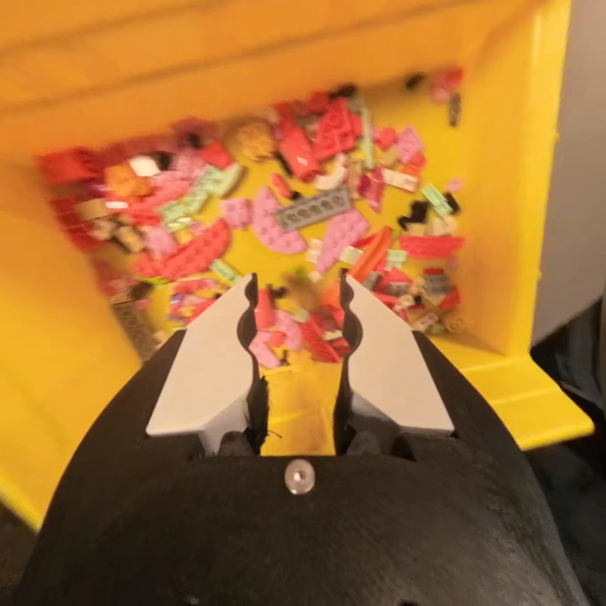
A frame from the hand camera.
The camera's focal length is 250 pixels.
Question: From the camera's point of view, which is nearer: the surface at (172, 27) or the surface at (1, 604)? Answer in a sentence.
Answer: The closer one is the surface at (172, 27).

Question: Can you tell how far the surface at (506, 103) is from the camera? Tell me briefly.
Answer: 5.3 inches or so.

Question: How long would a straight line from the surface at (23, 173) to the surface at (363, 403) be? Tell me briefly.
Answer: approx 8.4 inches

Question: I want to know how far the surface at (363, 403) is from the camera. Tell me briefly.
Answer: Close to 2.7 inches.

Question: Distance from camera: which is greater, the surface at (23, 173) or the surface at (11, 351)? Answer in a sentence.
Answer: I'd go with the surface at (23, 173).

